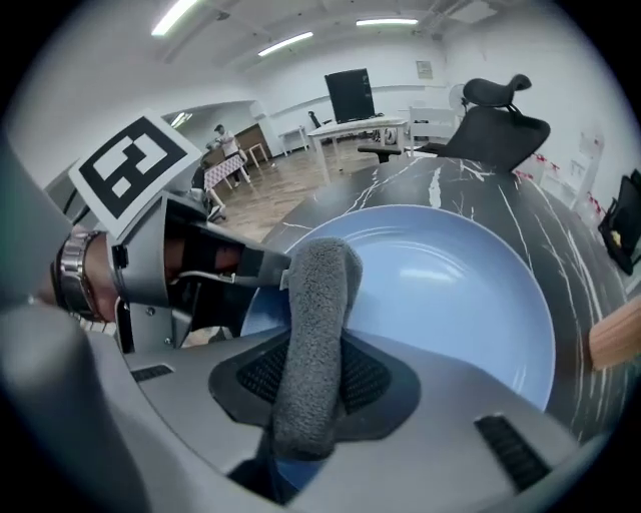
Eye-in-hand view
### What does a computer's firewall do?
Blocks unwanted network traffic

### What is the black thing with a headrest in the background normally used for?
Sitting at a desk

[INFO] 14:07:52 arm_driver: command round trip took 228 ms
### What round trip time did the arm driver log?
228 ms

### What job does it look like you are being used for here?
It looks like a plate is being wiped with a grey cloth or sponge.

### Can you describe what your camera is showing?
A gripper holds a soft grey item over a blue plate on a dark marbled table, with a monitor, desks, an office chair and a person in the room behind.

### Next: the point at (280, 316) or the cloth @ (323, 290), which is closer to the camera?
the cloth @ (323, 290)

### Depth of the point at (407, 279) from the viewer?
about 0.132 m

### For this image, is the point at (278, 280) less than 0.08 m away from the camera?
no

